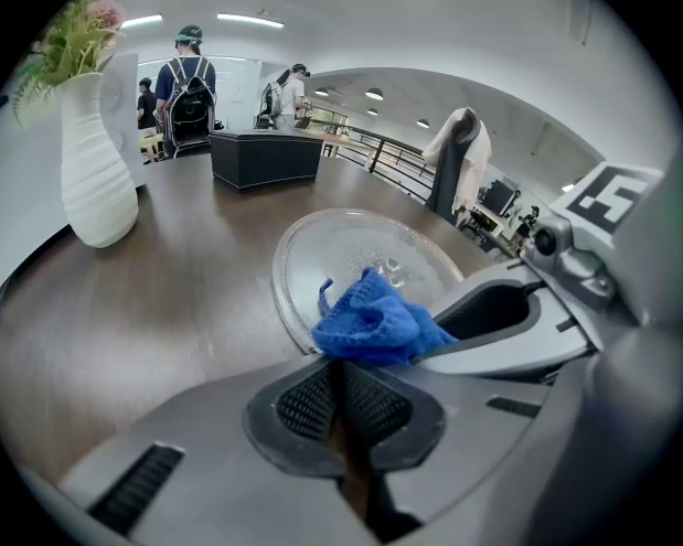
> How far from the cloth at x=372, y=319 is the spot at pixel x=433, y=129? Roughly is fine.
5.30m
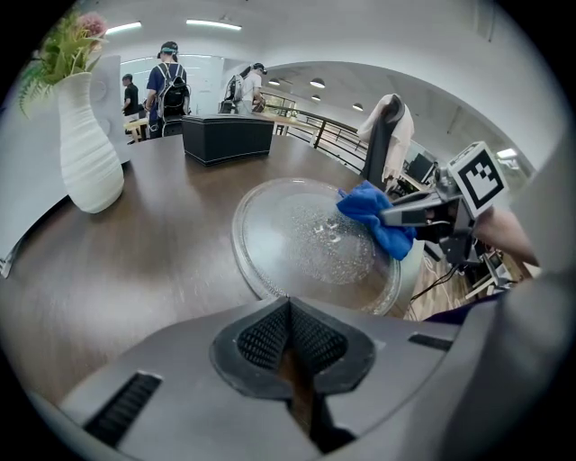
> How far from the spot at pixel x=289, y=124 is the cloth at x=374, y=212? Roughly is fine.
2.27m
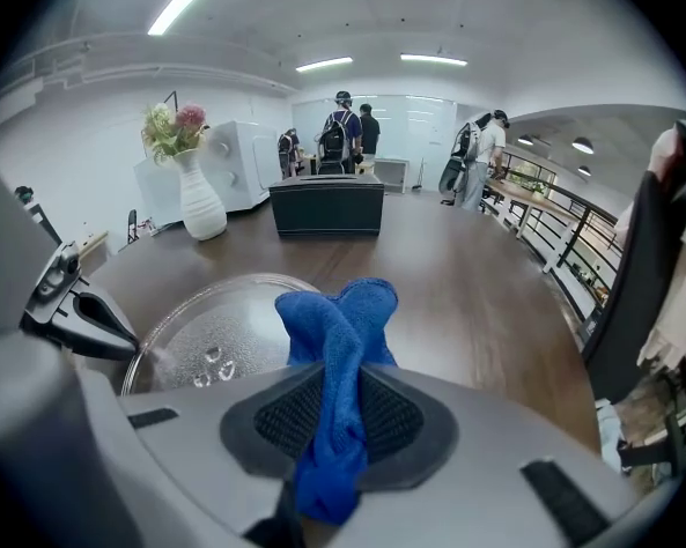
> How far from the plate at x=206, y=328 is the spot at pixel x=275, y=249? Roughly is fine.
0.18m
